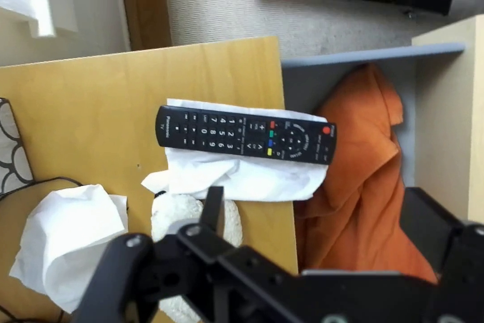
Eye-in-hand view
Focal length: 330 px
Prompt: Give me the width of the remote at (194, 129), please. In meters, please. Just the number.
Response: 0.048

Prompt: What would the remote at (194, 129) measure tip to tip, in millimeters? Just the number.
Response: 211

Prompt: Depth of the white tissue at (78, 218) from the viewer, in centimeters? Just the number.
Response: 40.4

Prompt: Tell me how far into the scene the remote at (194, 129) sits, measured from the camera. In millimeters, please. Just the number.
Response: 384

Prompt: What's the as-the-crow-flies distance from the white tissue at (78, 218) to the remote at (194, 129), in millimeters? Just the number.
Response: 181

